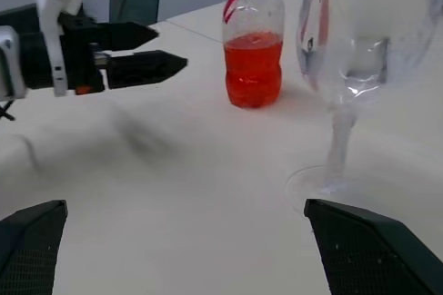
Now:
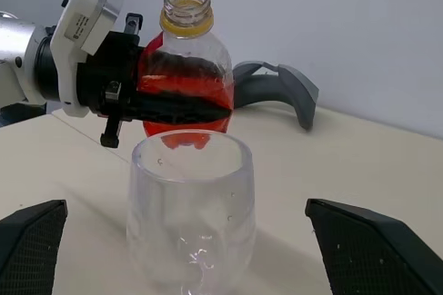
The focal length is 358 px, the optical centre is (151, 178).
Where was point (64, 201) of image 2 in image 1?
on the gripper
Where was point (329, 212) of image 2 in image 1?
on the gripper
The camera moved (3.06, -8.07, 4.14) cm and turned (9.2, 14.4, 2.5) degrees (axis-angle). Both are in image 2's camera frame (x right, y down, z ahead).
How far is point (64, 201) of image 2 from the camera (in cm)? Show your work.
Match in image 1: it moves with the camera, so can't triangulate
Depth ≈ 10.1 cm
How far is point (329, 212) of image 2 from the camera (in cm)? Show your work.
Match in image 1: it moves with the camera, so can't triangulate
Depth ≈ 9.1 cm
